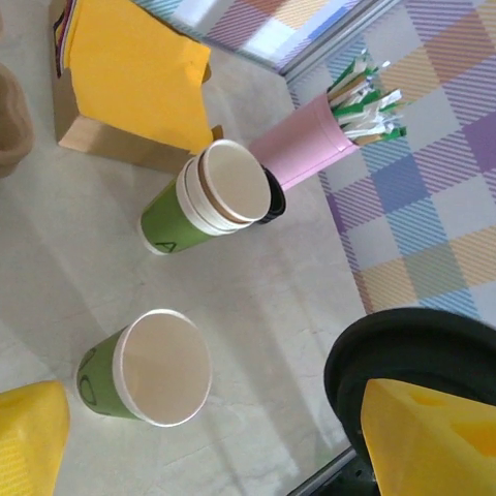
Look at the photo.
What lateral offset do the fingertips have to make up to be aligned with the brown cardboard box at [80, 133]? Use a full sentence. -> Seen from the wrist camera, the brown cardboard box at [80, 133] is offset from the fingertips by 14.0 centimetres left.
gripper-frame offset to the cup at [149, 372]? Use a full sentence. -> It's 5.2 centimetres left, 16.8 centimetres down and 19.1 centimetres forward in the gripper's frame.
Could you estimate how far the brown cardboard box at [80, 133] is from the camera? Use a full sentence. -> Along the camera's viewing axis, the brown cardboard box at [80, 133] is 43.3 centimetres out.
